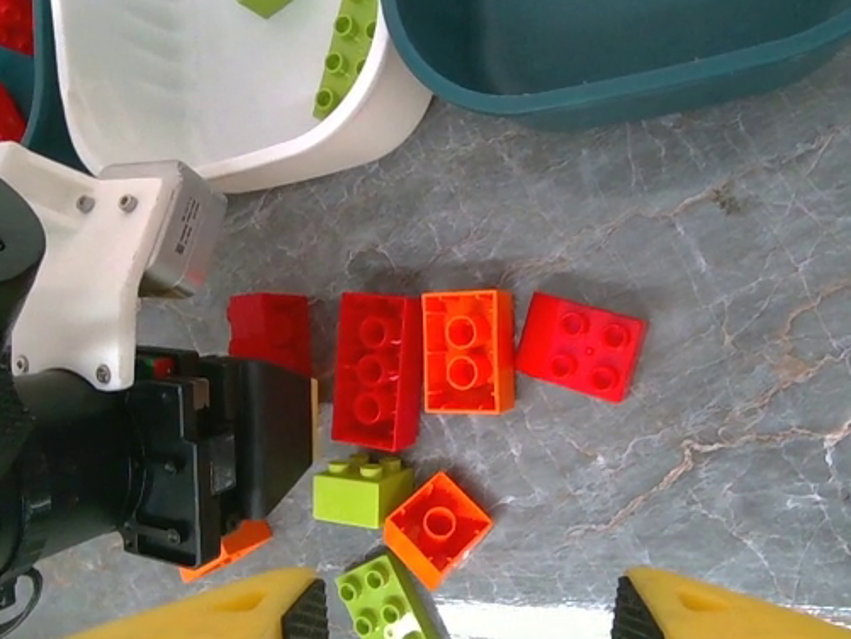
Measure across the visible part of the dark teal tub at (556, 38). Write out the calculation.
Real size ≈ 13.1 cm
Edges: (394, 37), (846, 37)
Size in pixels = 846 - 394 = 452 px
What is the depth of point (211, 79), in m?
0.33
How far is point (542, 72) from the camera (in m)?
0.26
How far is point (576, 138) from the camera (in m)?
0.26
